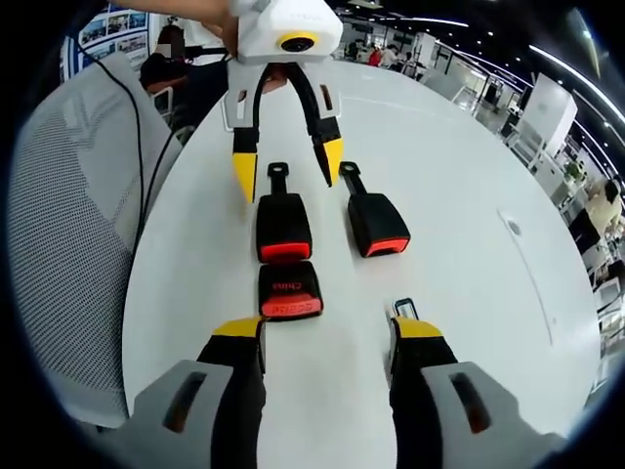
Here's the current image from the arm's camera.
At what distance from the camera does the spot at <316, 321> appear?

16.5 cm

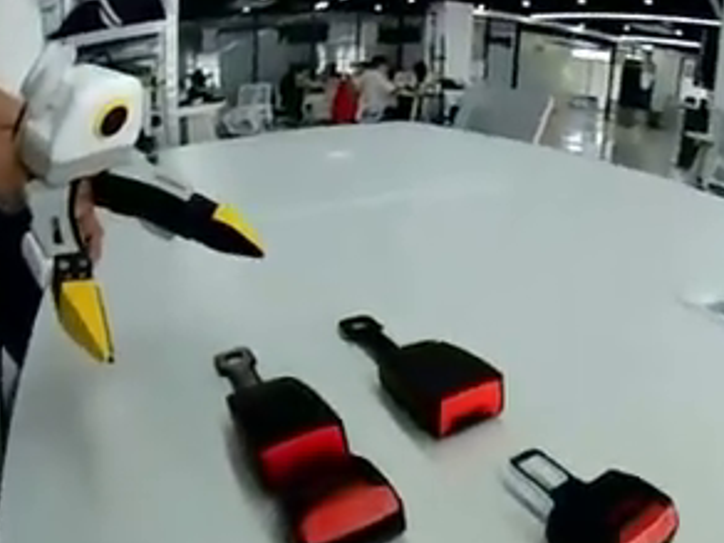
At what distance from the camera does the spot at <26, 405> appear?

33.7 cm

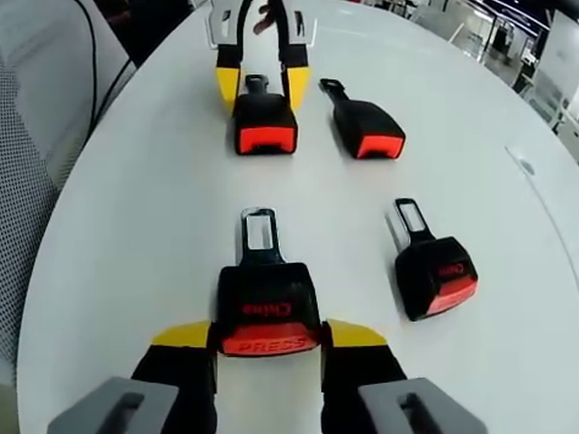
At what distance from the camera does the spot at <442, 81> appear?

41.9 cm

